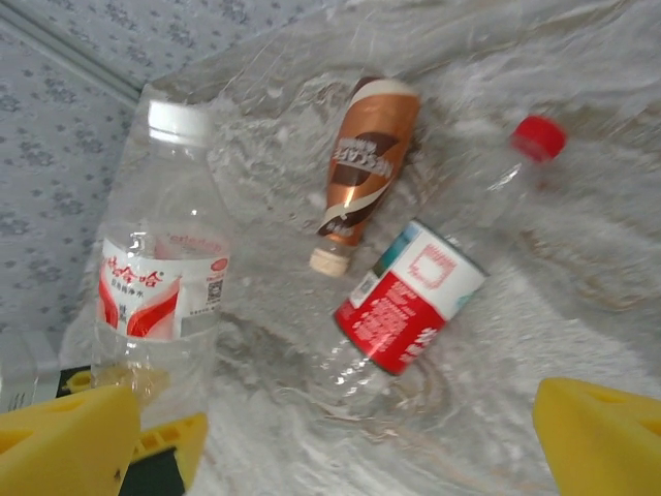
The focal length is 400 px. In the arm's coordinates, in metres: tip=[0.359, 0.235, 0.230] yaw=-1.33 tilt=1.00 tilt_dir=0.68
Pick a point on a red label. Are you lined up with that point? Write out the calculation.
Red label: at (413, 300)
Going straight down, the gripper lands at: (520, 414)
Error right in the image ≈ -0.039 m
Error up in the image ≈ 0.068 m
Image right, in the arm's axes = (cos(yaw), sin(yaw)) = (cos(-1.33), sin(-1.33)) = (0.238, -0.971)
Image up, in the arm's axes = (-sin(yaw), cos(yaw)) = (0.971, 0.238)
Move = error right × image right + error up × image up = -0.039 × (0.238, -0.971) + 0.068 × (0.971, 0.238) = (0.057, 0.054) m
Goal = tip + move = (0.359, 0.235) + (0.057, 0.054) = (0.416, 0.289) m
Length of the move = √(0.057² + 0.054²) = 0.079 m
Lined up (within 0.02 m)? 0.079 ≥ 0.02, so no
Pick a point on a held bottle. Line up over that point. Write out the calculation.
Held bottle: at (165, 269)
Going straight down, the gripper lands at: (520, 414)
Error right in the image ≈ -0.112 m
Error up in the image ≈ 0.067 m
Image right, in the arm's axes = (cos(yaw), sin(yaw)) = (cos(-1.33), sin(-1.33)) = (0.238, -0.971)
Image up, in the arm's axes = (-sin(yaw), cos(yaw)) = (0.971, 0.238)
Move = error right × image right + error up × image up = -0.112 × (0.238, -0.971) + 0.067 × (0.971, 0.238) = (0.038, 0.125) m
Goal = tip + move = (0.359, 0.235) + (0.038, 0.125) = (0.397, 0.360) m
Length of the move = √(0.038² + 0.125²) = 0.131 m
Lined up already (within 0.02 m)? 0.131 ≥ 0.02, so no
